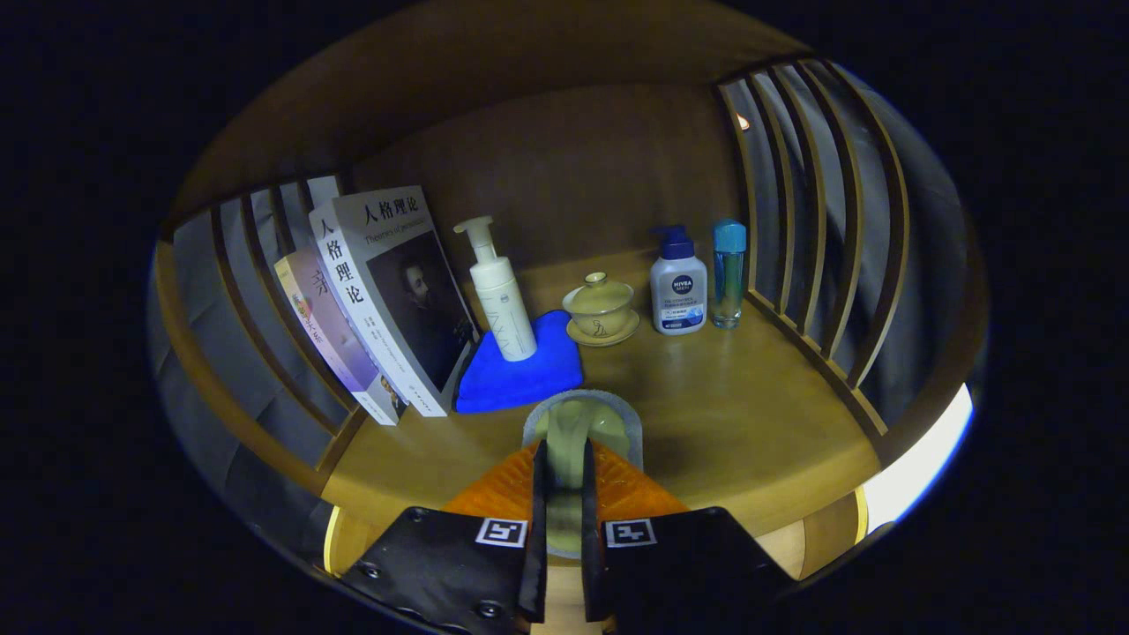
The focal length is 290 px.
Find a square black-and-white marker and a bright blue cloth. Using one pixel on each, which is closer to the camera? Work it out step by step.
Square black-and-white marker: at (504, 532), depth ≈ 5.7 cm
Bright blue cloth: at (504, 384), depth ≈ 27.5 cm
Compare the depths: 5.7 < 27.5
Closer to the camera: square black-and-white marker
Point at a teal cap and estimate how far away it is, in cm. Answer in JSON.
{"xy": [730, 236], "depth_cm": 24.0}
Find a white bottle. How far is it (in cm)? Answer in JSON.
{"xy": [680, 276], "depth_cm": 27.4}
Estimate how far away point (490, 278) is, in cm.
26.9
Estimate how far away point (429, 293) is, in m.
0.29
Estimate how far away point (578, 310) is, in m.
0.31
